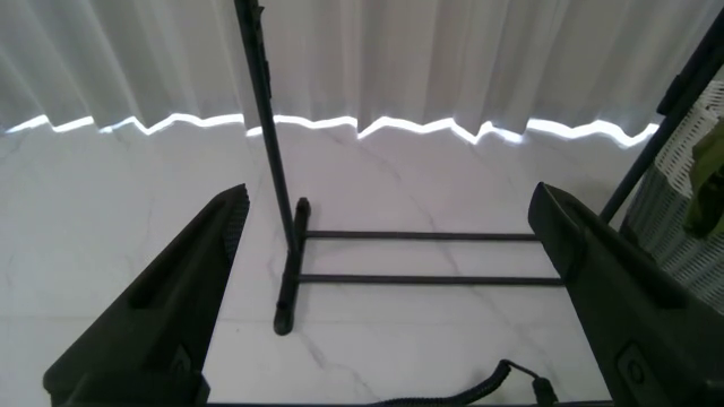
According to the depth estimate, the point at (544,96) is 1.32 m from the camera.
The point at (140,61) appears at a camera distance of 1.24 m.
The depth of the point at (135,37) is 1.19 m.
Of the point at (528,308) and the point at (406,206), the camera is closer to the point at (528,308).
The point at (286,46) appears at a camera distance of 1.22 m.
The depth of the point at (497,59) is 1.21 m.
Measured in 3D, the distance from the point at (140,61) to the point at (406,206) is 1.03 m.
